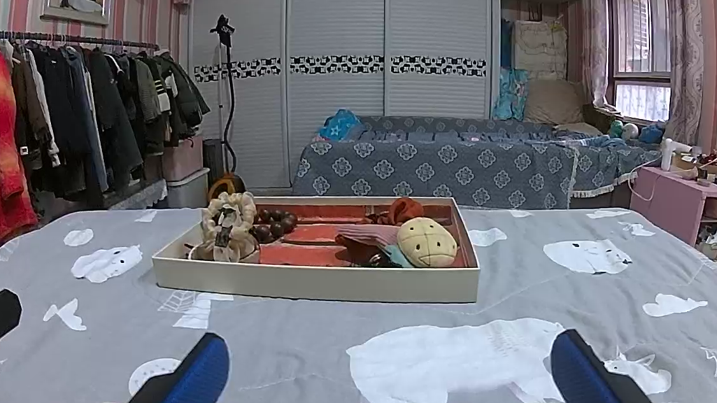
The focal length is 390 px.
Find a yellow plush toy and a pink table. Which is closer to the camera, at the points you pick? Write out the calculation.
Yellow plush toy: at (426, 243), depth ≈ 37.3 cm
Pink table: at (701, 193), depth ≈ 128.2 cm
Compare the depths: 37.3 < 128.2
Closer to the camera: yellow plush toy
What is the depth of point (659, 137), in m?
2.32
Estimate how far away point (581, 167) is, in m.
1.74
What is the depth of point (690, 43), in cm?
175.9
